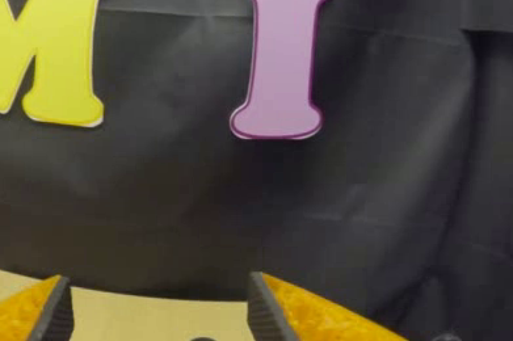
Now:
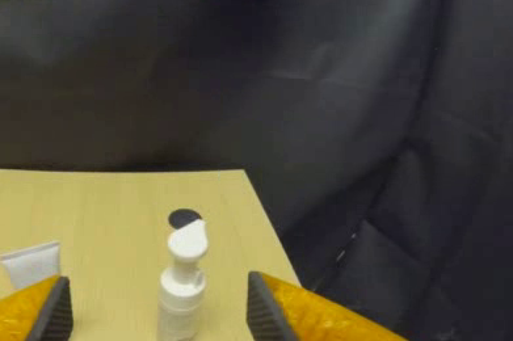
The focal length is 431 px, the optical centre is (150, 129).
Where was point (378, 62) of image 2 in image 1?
[408, 198]
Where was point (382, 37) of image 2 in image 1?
[413, 174]
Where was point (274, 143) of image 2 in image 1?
[301, 278]
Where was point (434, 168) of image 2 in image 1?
[458, 297]
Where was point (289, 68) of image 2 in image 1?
[319, 208]
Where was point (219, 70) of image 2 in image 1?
[251, 209]
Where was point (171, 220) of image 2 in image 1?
out of view
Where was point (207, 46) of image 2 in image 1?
[241, 186]
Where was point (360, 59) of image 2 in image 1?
[390, 197]
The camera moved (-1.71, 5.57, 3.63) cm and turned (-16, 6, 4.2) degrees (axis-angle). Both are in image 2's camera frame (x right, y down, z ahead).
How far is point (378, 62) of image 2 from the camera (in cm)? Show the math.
In image 1: (408, 198)
Lens distortion: too large to triangulate
Depth ≈ 75.7 cm
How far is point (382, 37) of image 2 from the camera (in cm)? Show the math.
In image 1: (413, 174)
Lens distortion: too large to triangulate
Depth ≈ 73.8 cm
